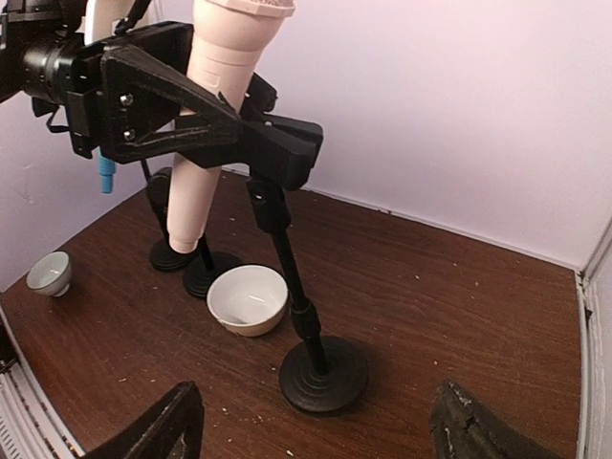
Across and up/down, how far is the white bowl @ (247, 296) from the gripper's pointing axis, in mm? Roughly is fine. In the end effector's frame, pointing the fingers straight at the white bowl @ (247, 296) calls for a shift of 103 millimetres to the left and 213 millimetres down.
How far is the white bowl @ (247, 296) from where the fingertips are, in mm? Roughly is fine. The white bowl @ (247, 296) is located 421 millimetres from the end effector's fingertips.
